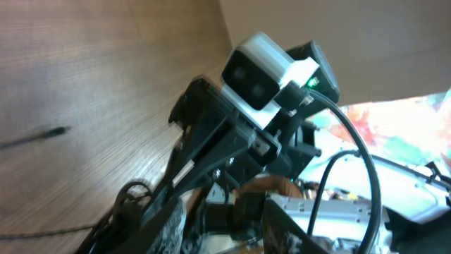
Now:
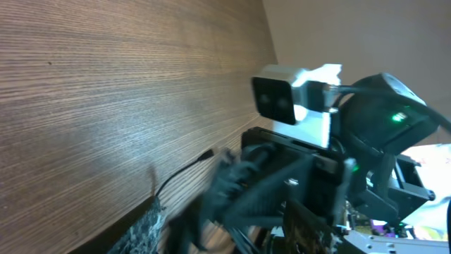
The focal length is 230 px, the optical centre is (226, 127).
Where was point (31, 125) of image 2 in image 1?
out of view
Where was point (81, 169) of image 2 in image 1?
out of view
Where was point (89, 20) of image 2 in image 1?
out of view
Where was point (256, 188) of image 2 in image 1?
moved
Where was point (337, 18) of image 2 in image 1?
out of view
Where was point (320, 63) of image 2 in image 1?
[267, 19]
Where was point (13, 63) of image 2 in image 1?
out of view
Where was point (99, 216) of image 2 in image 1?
out of view
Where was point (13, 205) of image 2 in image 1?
out of view
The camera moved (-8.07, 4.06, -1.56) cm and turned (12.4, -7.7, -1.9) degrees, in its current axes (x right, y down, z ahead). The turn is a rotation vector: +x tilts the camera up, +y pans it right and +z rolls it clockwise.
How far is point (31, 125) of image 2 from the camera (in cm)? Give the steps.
Same point in image 1: out of view, so can't triangulate
Depth ≈ 17.9 cm
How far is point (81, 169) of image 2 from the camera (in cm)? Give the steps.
Same point in image 1: out of view, so can't triangulate
Depth ≈ 20.6 cm
